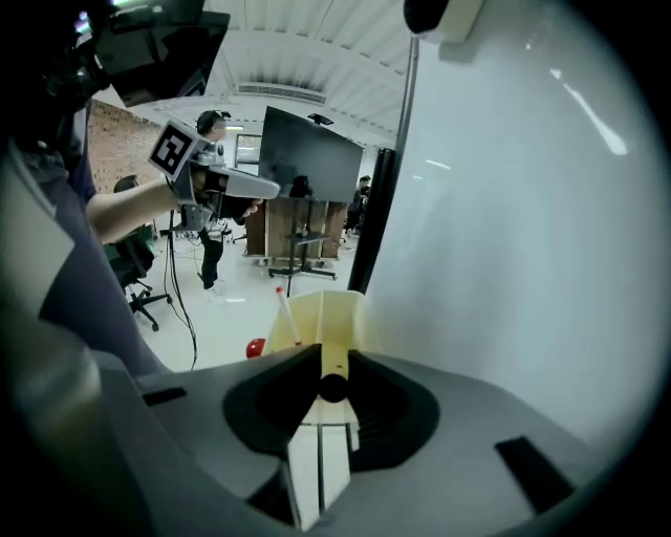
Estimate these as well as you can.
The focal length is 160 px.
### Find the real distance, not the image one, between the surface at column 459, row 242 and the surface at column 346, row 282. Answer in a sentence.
The segment joining the surface at column 459, row 242 and the surface at column 346, row 282 has a length of 2131 mm.

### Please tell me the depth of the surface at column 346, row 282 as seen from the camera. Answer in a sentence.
In camera coordinates, the surface at column 346, row 282 has a depth of 2182 mm.

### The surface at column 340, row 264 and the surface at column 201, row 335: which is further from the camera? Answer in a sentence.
Seen from the camera, of the surface at column 340, row 264 and the surface at column 201, row 335 the further one is the surface at column 340, row 264.

